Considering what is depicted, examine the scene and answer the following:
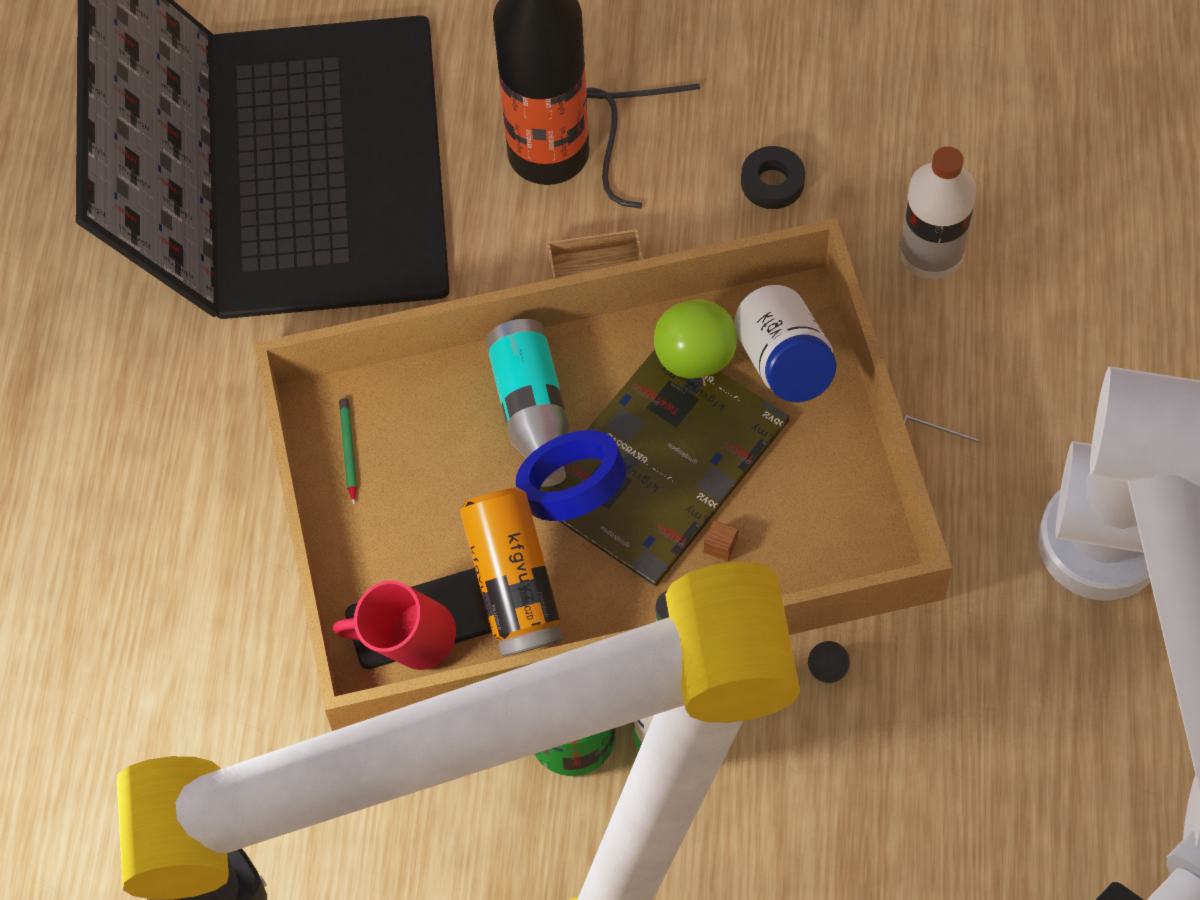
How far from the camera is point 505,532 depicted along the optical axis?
2246 mm

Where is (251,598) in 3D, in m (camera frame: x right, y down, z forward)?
(-0.340, 0.145, 2.361)

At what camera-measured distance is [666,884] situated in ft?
7.280

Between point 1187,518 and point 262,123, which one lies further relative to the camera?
point 262,123

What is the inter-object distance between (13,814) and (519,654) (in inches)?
19.56

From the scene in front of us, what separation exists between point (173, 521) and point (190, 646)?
0.449 feet

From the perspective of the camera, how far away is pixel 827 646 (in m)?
2.281

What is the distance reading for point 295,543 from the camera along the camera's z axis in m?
2.304

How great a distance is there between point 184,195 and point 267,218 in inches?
3.66

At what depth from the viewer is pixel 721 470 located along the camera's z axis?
7.858 feet

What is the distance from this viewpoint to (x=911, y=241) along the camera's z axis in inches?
97.02

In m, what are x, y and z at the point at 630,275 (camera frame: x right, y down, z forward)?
(0.031, -0.176, 2.438)

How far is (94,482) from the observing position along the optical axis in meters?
2.424

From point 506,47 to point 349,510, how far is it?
0.482 meters

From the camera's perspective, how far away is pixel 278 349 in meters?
2.406

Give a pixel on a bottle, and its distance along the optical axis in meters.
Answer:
[527,387], 2.387 meters

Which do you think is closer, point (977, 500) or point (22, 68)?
point (977, 500)

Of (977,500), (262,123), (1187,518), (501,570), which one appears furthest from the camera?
(262,123)
